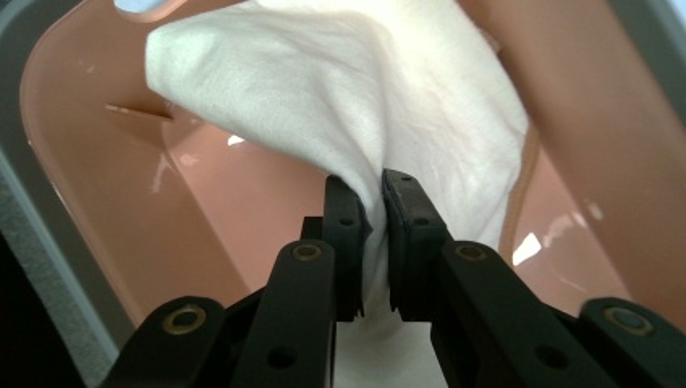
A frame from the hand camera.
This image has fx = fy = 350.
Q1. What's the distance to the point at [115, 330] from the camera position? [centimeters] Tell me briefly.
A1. 11.9 centimetres from the camera.

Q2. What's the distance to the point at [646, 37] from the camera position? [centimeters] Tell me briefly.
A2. 9.8 centimetres from the camera.

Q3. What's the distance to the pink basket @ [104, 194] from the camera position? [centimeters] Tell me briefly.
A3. 14.6 centimetres from the camera.

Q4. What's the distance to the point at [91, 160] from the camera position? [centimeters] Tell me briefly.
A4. 14.9 centimetres from the camera.

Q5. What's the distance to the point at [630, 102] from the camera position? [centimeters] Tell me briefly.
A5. 11.4 centimetres from the camera.

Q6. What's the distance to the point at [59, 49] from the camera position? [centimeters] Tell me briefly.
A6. 13.1 centimetres from the camera.

